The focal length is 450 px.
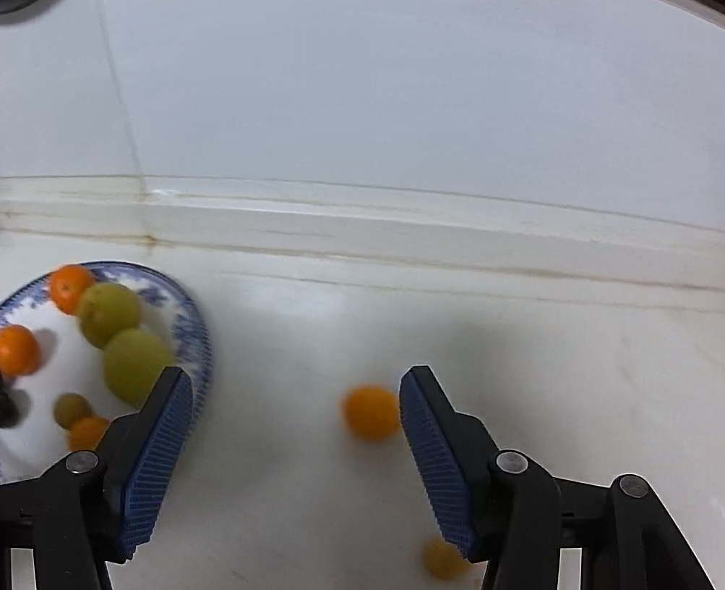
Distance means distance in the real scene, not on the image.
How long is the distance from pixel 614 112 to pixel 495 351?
19.1 cm

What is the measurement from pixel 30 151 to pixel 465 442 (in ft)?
1.377

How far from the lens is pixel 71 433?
0.214 m

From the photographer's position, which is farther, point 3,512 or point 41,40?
point 41,40

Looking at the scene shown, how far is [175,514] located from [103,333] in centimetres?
12.5

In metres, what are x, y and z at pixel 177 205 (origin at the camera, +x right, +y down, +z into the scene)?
(-0.149, -0.072, 0.335)

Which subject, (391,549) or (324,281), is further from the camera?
(324,281)

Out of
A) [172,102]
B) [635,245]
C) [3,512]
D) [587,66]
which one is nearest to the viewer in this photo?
[3,512]

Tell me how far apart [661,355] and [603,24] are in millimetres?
254

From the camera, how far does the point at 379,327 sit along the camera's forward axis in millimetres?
318

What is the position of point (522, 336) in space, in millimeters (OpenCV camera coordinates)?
(121, 32, 319)

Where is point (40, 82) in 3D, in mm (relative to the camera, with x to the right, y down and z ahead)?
(-254, -167, 257)

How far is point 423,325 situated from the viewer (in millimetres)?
322

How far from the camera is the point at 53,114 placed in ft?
0.920

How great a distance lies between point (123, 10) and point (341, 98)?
6.48 inches

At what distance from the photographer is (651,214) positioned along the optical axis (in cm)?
32.2

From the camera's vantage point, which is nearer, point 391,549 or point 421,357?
point 391,549

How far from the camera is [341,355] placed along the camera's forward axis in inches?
11.79

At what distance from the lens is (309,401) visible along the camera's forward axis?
0.899 ft

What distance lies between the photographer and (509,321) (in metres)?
0.328

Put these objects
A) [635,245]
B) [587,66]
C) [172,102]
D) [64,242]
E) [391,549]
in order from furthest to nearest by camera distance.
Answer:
[64,242], [635,245], [172,102], [587,66], [391,549]

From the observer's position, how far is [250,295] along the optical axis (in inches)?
13.01

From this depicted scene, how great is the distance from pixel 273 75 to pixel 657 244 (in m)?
0.344
